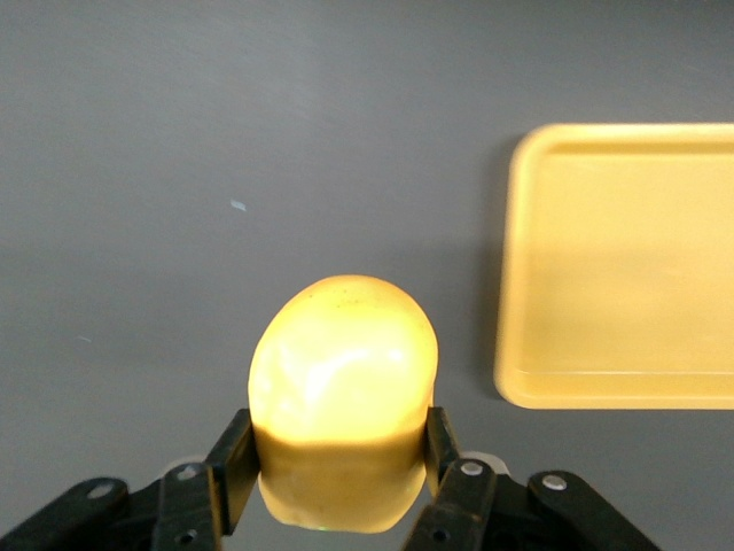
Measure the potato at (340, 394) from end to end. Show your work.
True size ≈ 8.9 cm
Edge pixels: (325, 530), (354, 274)
Size in pixels = √((354 - 325)² + (530 - 274)²) = 258 px
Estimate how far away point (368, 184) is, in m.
0.41
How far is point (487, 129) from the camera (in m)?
0.39
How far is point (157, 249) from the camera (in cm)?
42.8
